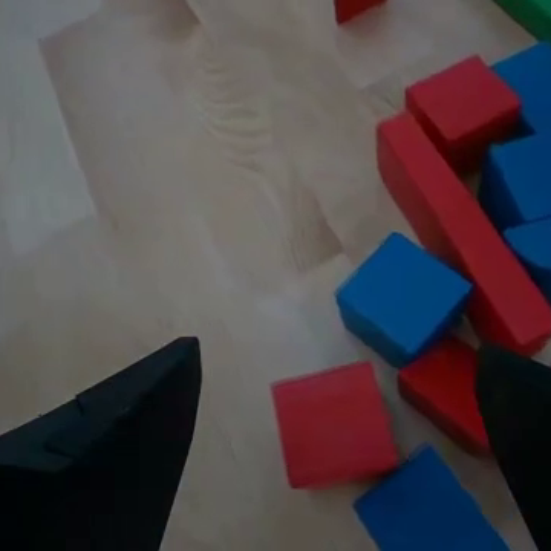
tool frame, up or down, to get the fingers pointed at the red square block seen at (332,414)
down
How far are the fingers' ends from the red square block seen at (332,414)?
3.6 centimetres
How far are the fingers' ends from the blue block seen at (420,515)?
5.9 centimetres
